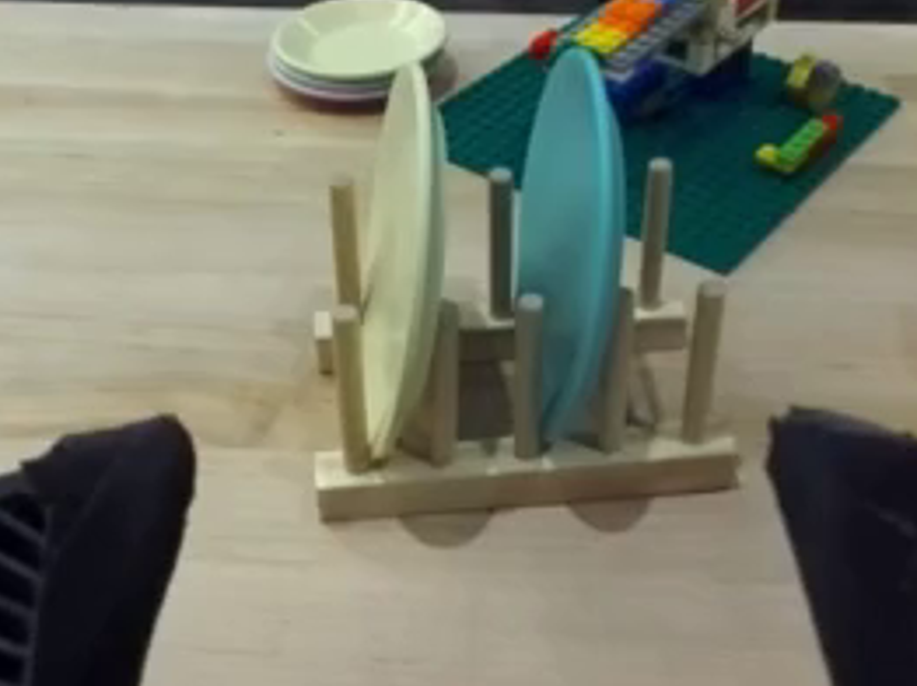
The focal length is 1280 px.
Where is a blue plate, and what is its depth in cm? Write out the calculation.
Location: (572, 176)
Endpoints: (558, 439), (581, 52)
Size in pixels = sqrt((581 - 558)^2 + (439 - 52)^2) = 388 px
True size: about 10.7 cm
Depth = focal length * true size / size in pixels = 1280 * 10.7 / 388 = 35.3 cm
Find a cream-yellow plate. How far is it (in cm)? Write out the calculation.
Location: (355, 36)
Endpoints: (274, 36), (442, 36)
Size in pixels = 442 - 274 = 168 px
True size: about 7.7 cm
Depth = focal length * true size / size in pixels = 1280 * 7.7 / 168 = 58.7 cm
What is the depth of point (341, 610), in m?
0.356
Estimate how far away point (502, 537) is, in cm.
37.7
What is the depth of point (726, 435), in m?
0.385
